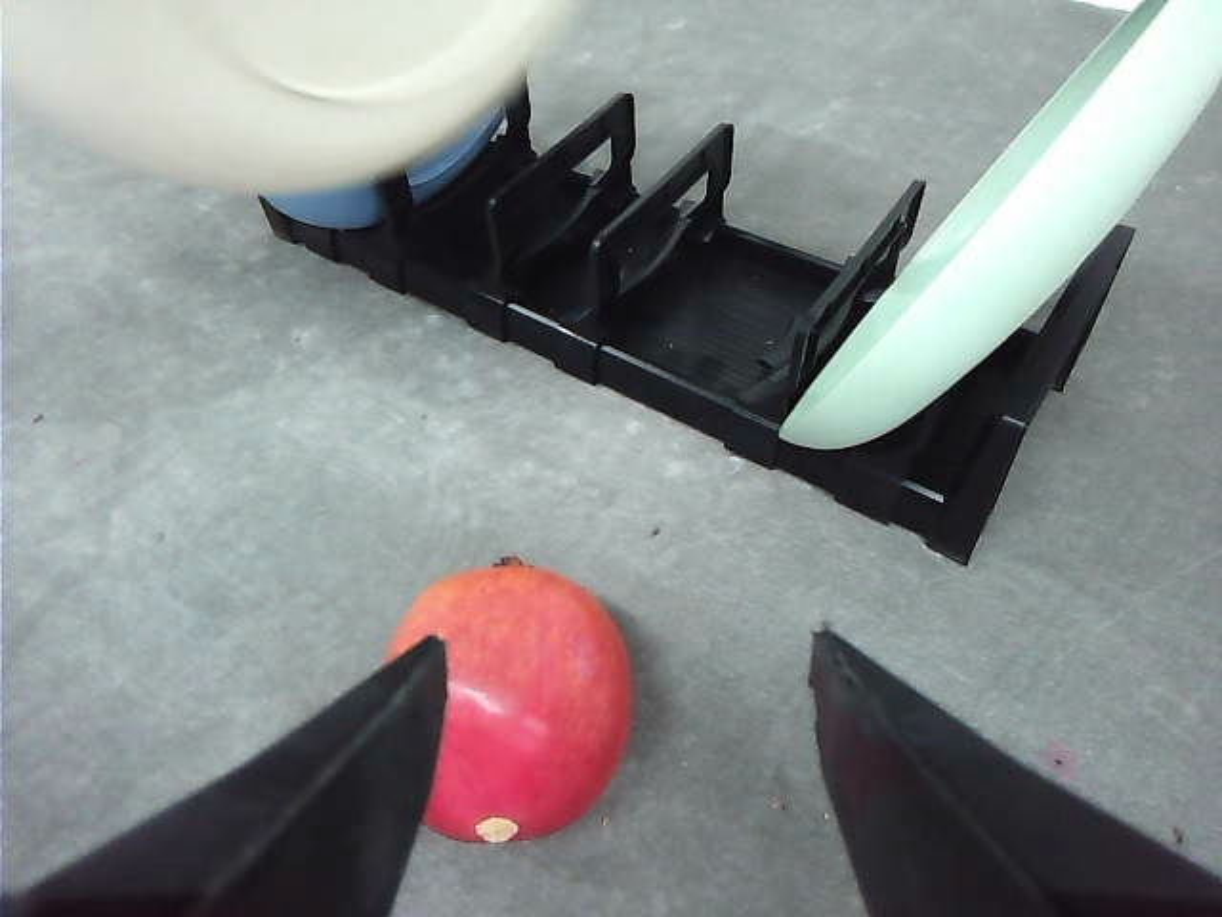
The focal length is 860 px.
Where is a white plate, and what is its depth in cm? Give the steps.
Pixel: (222, 94)
Edges: (20, 96), (505, 96)
Size in the image = 505 − 20 = 485 px
Physical size ≈ 15.0 cm
Distance = focal length × physical size / size in the image = 860 × 15.0 / 485 = 26.6 cm
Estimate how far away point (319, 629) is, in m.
0.329
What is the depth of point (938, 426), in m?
0.321
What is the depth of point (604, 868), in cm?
26.9
